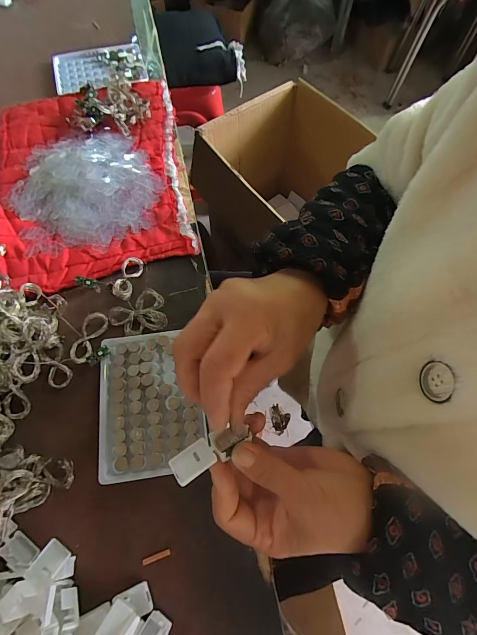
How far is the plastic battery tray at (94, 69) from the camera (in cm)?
48.9
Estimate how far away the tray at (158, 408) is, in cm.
30.1
